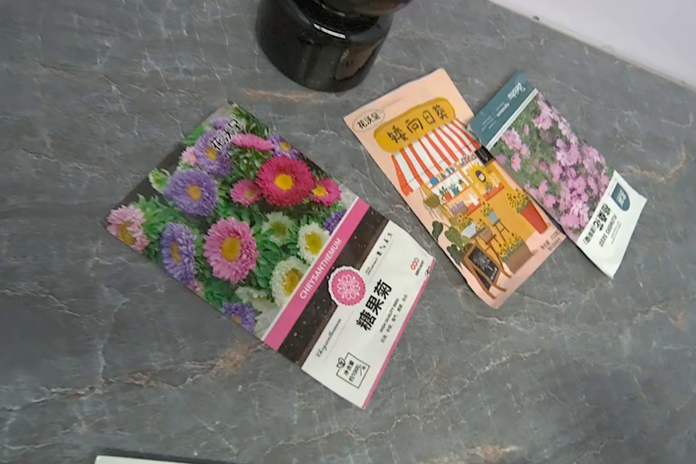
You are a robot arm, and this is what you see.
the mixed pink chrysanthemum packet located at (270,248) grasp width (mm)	111
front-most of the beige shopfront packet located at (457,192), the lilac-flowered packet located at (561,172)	beige shopfront packet
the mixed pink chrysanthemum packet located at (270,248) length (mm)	173
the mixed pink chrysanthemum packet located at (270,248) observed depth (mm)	275
